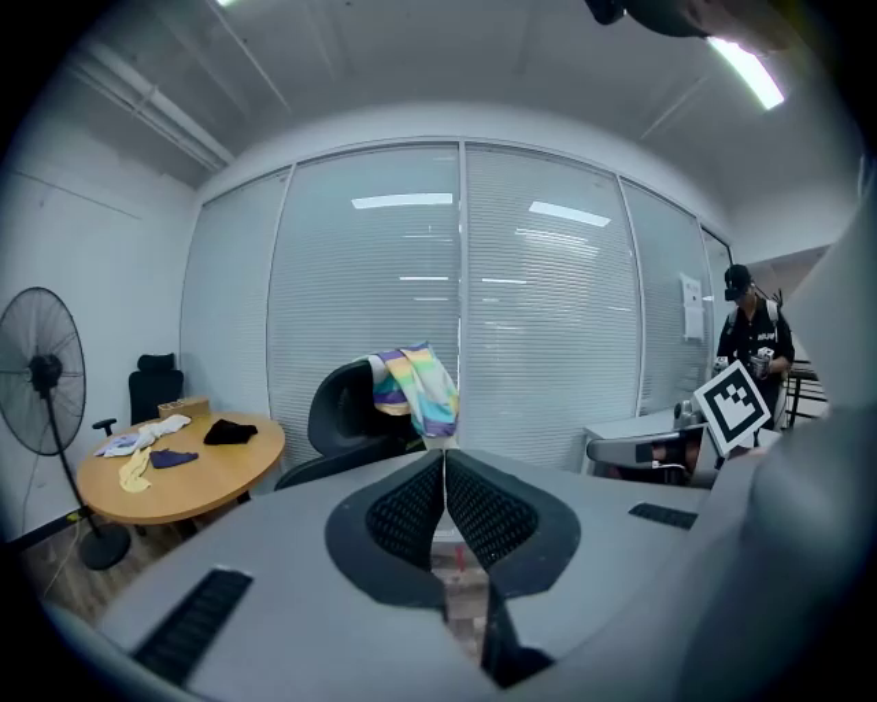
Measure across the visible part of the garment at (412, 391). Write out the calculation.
True size ~ 14.1 cm
Endpoints: (373, 395), (455, 388)
Apparent size = sqrt((455 - 373)**2 + (395 - 388)**2) = 82 px
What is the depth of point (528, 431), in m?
0.954
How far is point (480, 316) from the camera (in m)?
0.942
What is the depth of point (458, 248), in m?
0.936
